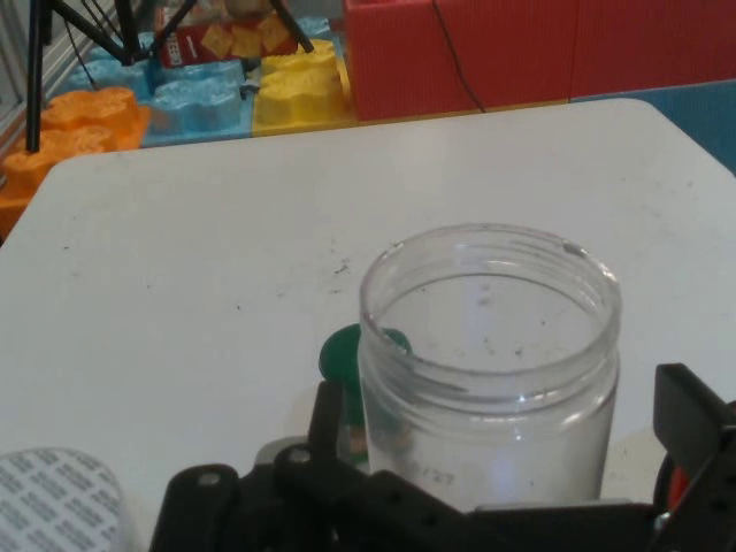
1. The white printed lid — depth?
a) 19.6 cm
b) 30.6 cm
a) 19.6 cm
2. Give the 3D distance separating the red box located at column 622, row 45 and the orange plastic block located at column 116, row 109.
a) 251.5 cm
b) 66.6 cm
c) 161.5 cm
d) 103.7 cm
b) 66.6 cm
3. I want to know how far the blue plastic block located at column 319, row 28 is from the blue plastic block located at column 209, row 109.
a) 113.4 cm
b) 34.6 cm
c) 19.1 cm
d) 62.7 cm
b) 34.6 cm
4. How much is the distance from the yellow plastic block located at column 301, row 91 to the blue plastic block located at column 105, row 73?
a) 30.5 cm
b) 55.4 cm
a) 30.5 cm
